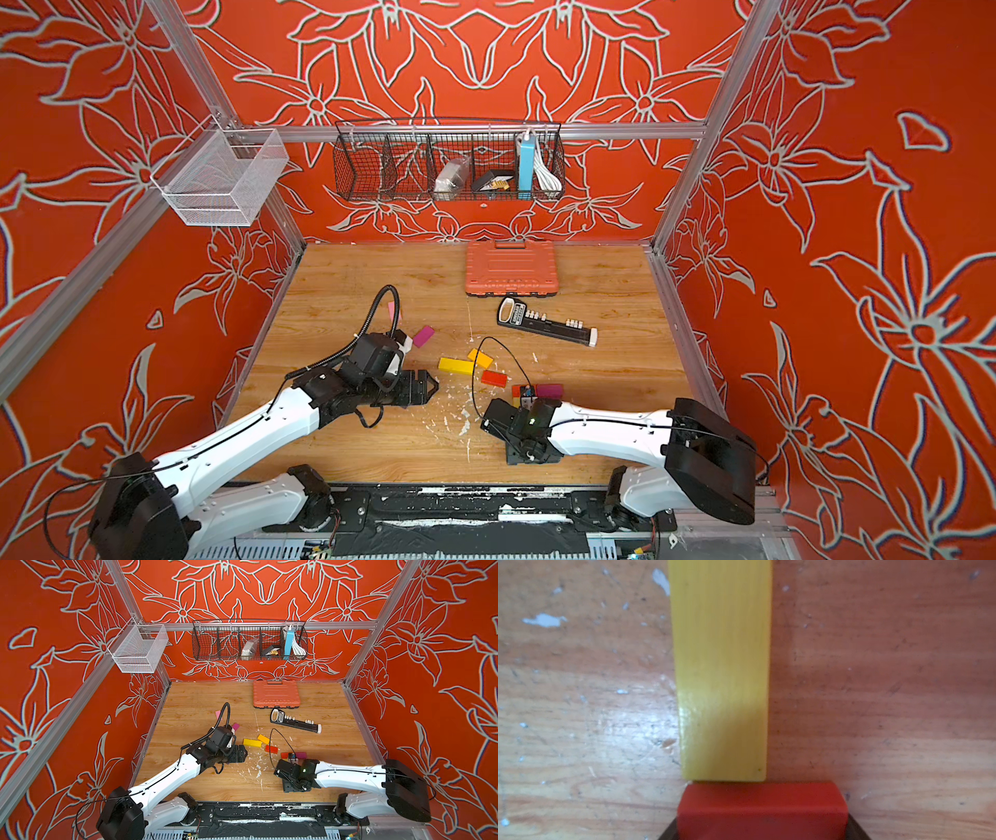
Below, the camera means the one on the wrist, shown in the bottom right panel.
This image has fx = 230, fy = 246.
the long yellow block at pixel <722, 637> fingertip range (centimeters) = 7
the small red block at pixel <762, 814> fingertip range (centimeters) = 2
